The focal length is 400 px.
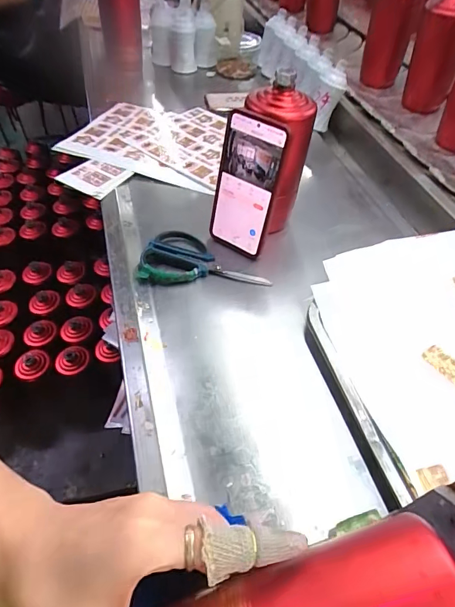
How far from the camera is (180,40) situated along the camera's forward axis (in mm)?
945

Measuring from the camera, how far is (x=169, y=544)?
205 mm

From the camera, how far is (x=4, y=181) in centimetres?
133.6

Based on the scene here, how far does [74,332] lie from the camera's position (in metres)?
0.960

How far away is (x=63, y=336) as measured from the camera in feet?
3.102

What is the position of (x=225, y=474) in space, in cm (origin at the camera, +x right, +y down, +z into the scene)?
(-0.2, 15.1, 35.6)

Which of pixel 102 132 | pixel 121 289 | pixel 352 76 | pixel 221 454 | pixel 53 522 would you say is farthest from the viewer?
pixel 352 76

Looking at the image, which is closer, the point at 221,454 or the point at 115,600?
the point at 115,600

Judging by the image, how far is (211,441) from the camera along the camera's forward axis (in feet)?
1.229

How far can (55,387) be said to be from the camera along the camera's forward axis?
99.1 centimetres

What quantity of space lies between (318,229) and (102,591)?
1.701 ft

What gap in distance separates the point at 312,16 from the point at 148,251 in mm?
877

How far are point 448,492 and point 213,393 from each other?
218mm

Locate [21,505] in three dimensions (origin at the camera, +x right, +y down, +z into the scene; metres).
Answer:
(-0.122, 0.120, 0.239)

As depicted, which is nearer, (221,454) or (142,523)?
(142,523)

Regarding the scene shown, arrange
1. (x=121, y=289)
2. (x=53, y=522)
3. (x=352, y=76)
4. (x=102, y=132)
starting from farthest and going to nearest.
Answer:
(x=352, y=76) → (x=102, y=132) → (x=121, y=289) → (x=53, y=522)

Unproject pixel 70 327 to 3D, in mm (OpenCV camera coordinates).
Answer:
(-374, 58, 957)

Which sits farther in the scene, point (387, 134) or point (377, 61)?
point (377, 61)

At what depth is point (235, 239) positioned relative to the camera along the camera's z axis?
0.533 m

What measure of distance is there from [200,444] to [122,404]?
0.310 metres

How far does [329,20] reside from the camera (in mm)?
1107

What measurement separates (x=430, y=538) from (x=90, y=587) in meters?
0.178

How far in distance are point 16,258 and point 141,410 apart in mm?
991
